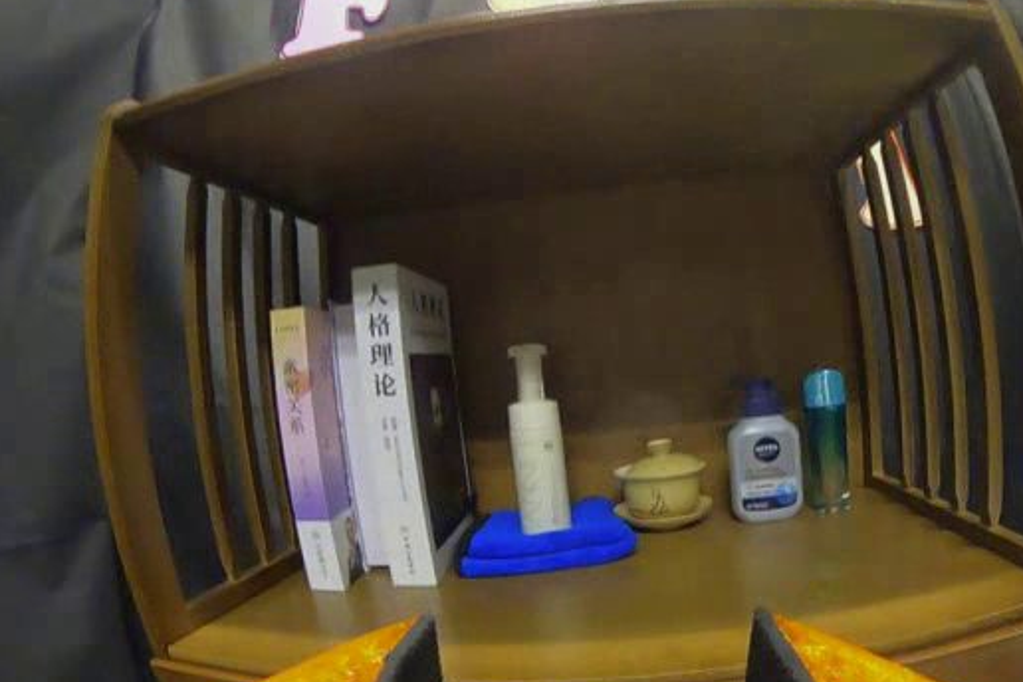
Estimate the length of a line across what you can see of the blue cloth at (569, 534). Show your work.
Actual size ≈ 12.4 cm
Edge pixels: (466, 550), (626, 526)
Apparent size = sqrt((626 - 466)^2 + (550 - 526)^2) = 162 px
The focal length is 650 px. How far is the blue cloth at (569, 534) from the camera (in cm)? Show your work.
Depth = focal length * actual size / apparent size = 650 * 12.4 / 162 = 49.8 cm
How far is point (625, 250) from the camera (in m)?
0.628
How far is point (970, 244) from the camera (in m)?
0.373
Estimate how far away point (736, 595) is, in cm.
38.3
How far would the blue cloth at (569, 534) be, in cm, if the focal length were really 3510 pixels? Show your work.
Depth = focal length * actual size / apparent size = 3510 * 12.4 / 162 = 268.7 cm
